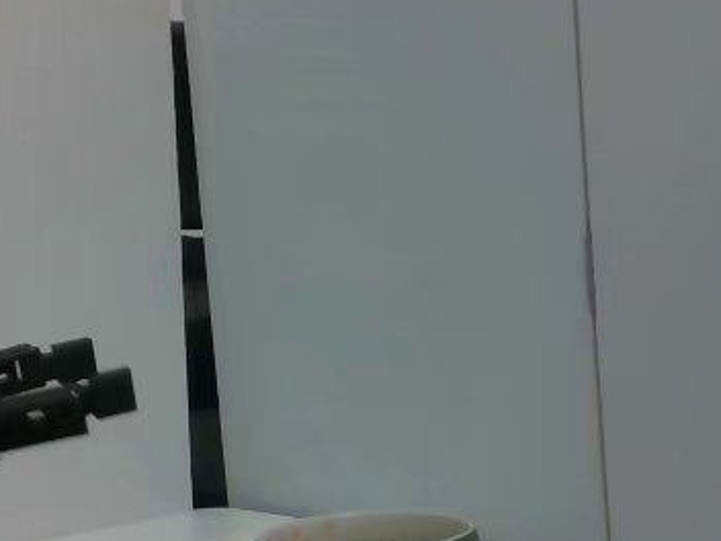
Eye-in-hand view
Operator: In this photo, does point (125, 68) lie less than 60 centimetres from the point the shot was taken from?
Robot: Nope
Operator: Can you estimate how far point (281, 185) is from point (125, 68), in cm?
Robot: 16.1
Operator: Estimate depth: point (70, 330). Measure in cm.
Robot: 95.5
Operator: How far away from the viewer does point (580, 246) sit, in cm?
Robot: 75.5
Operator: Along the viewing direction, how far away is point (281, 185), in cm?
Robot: 96.4
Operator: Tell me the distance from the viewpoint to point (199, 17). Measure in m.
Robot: 1.029
